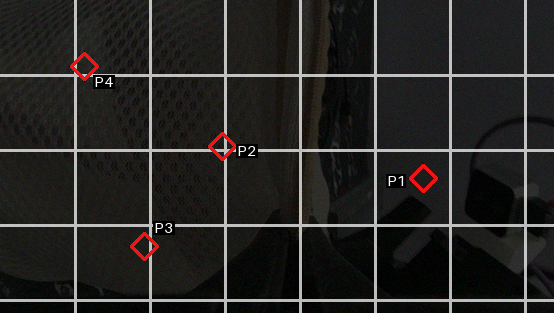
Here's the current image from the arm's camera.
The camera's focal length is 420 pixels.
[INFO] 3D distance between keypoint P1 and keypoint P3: 63.0 cm
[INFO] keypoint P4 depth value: 17.0 cm
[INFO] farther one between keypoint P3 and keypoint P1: keypoint P1
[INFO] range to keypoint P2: 15.0 cm
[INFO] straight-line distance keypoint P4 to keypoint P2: 6.7 cm
